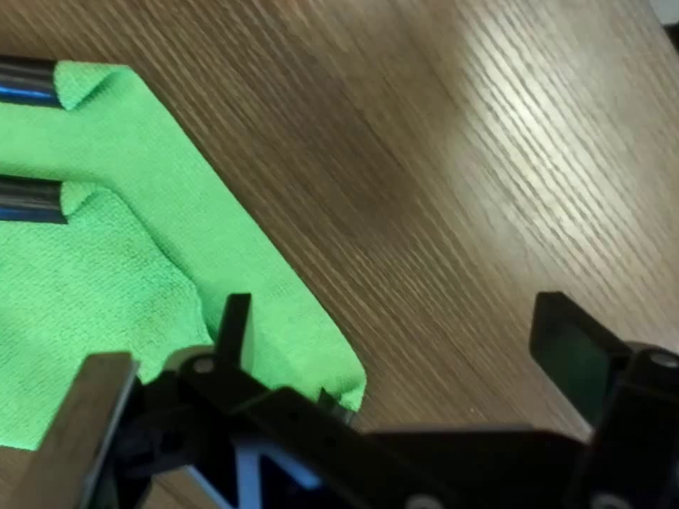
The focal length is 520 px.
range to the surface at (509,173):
22.8 cm
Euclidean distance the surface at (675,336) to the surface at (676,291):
2.4 cm
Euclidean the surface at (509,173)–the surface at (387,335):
9.3 cm
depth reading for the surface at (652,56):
21.3 cm
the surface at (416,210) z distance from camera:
23.2 cm
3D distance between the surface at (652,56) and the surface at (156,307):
23.4 cm
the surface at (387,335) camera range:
25.3 cm
